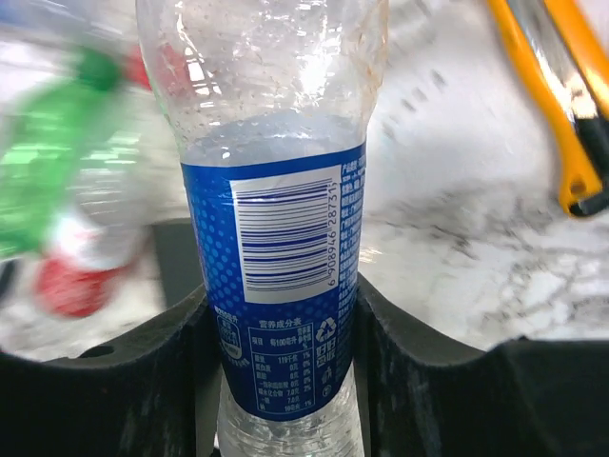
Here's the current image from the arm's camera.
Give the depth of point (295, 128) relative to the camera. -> 83 mm.
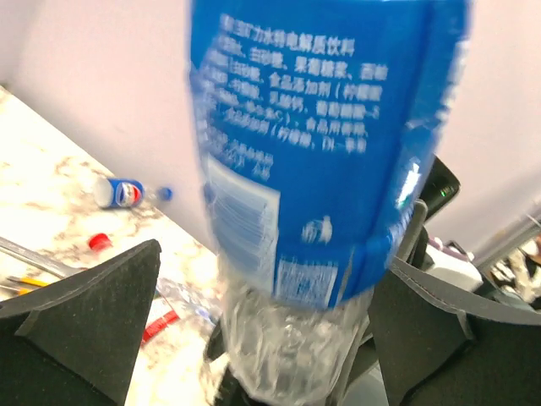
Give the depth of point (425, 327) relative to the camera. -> 84 mm.
